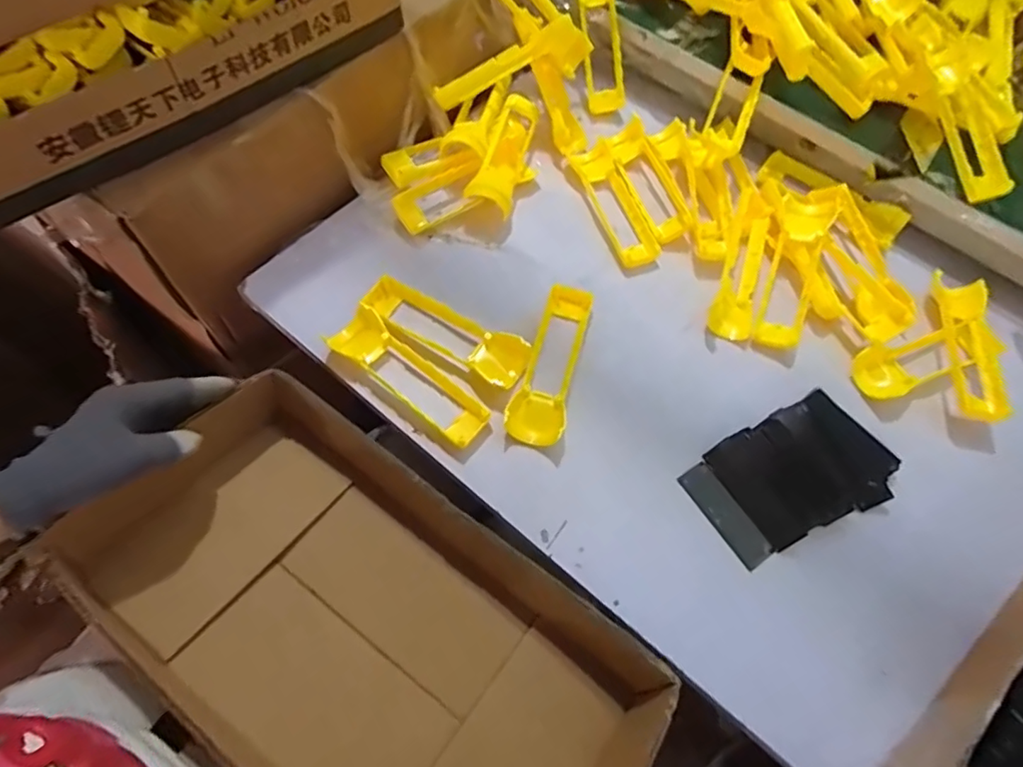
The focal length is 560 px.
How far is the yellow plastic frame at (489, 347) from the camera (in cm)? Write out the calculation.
Endpoints: (364, 295), (525, 370)
Real size ≈ 16.6 cm
Size in the image = √((525 − 364)² + (370 − 295)²) = 178 px
Depth = focal length × real size / size in the image = 560 × 16.6 / 178 = 52.2 cm
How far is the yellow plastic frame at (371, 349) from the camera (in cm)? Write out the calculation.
Endpoints: (346, 326), (477, 436)
Real size ≈ 15.3 cm
Size in the image = √((477 − 346)² + (436 − 326)²) = 171 px
Depth = focal length × real size / size in the image = 560 × 15.3 / 171 = 50.1 cm
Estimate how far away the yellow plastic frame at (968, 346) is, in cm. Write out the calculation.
Endpoints: (939, 271), (975, 420)
Real size ≈ 15.0 cm
Size in the image = √((975 − 939)² + (420 − 271)²) = 153 px
Depth = focal length × real size / size in the image = 560 × 15.0 / 153 = 54.9 cm
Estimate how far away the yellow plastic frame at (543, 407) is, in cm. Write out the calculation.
Endpoints: (579, 289), (526, 446)
Real size ≈ 15.2 cm
Size in the image = √((579 − 526)² + (446 − 289)²) = 166 px
Depth = focal length × real size / size in the image = 560 × 15.2 / 166 = 51.3 cm
